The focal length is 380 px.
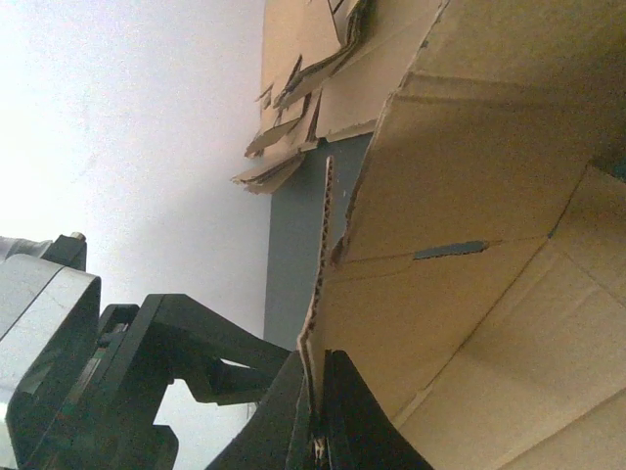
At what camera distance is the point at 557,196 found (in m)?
0.137

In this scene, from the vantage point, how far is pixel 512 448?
0.512ft

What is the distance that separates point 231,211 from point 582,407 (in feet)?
1.950

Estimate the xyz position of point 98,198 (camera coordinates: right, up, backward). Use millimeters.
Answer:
(-332, 60, -598)

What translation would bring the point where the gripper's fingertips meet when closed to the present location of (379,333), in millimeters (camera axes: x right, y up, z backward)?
(22, -1, -41)

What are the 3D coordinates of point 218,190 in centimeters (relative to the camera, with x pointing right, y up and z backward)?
(-15.5, 7.9, -65.9)

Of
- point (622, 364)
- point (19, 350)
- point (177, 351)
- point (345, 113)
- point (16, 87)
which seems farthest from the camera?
point (16, 87)

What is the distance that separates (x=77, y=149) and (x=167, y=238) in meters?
0.190

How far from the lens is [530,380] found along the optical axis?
150 millimetres

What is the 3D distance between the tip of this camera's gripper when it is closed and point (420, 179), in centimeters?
5.6

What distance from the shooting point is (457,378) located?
7.19 inches

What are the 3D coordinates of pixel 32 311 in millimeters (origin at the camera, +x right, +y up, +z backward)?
(-72, -20, -98)

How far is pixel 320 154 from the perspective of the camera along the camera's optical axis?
40.5cm

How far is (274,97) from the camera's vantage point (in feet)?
1.531

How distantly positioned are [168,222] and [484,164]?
23.63 inches

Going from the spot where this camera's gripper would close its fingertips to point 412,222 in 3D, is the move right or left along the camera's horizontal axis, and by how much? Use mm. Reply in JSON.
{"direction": "right", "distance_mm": 27}

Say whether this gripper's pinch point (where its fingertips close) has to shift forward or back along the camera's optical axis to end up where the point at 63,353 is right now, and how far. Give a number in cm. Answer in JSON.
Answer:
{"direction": "forward", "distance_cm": 1.9}

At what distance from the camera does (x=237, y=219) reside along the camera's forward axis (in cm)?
67.5

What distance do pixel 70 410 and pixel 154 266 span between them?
53.4cm

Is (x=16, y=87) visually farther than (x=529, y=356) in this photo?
Yes

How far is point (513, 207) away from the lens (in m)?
0.129

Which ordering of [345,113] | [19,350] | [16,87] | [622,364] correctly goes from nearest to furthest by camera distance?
[19,350]
[622,364]
[345,113]
[16,87]

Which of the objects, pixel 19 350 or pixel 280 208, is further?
pixel 280 208

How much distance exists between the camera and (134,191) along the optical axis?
61.5 centimetres

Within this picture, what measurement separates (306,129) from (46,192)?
436 millimetres

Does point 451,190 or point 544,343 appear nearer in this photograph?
point 451,190

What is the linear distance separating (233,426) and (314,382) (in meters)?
0.741
